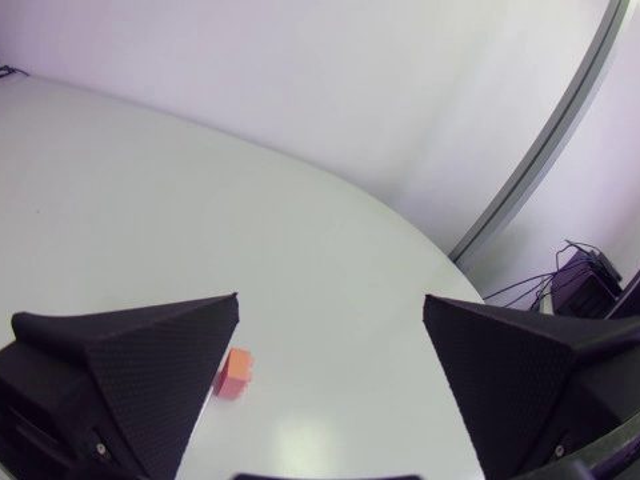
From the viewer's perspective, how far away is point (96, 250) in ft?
1.055

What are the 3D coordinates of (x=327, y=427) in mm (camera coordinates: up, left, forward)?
(-208, -6, 292)

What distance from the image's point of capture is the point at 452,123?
718mm

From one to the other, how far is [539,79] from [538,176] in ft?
1.196

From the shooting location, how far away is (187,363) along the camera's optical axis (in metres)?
0.075

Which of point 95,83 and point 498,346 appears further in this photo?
point 95,83

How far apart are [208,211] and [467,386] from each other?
1.539ft

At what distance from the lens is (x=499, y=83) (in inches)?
25.02

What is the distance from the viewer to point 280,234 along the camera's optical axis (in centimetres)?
51.5

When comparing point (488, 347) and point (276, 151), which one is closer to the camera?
point (488, 347)

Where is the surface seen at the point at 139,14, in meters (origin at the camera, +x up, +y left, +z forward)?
(0.552, 0.465, 0.498)

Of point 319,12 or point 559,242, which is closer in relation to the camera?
point 319,12

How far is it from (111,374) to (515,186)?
73.6cm

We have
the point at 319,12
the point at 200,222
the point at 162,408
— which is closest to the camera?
the point at 162,408

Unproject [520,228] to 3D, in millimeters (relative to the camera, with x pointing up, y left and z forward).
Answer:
(34, -752, 964)

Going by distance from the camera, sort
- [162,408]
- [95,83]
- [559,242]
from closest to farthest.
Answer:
[162,408] → [95,83] → [559,242]

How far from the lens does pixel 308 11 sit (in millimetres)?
543

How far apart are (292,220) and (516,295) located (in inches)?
45.56

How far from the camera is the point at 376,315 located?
46.3 centimetres

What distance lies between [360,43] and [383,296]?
561 millimetres

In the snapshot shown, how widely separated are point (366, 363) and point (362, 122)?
22.74 inches

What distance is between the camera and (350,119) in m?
0.719

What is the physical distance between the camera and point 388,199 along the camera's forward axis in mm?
870
